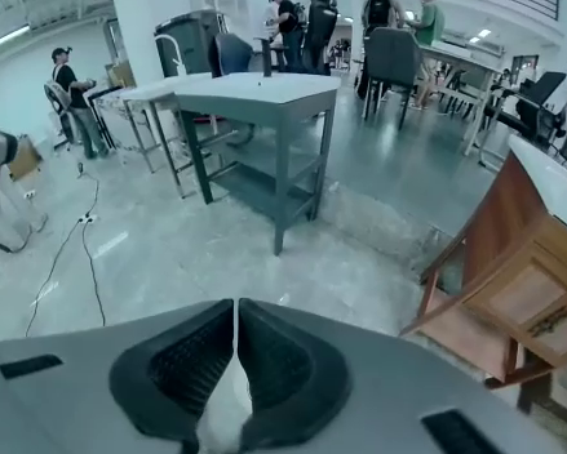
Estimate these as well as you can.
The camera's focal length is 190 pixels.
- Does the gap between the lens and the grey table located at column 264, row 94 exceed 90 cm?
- No.
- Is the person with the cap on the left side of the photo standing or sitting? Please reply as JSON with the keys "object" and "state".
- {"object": "person with the cap", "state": "standing"}
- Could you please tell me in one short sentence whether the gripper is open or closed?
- The gripper appears to be closed, or very nearly so.
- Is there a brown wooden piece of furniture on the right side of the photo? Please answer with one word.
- Yes
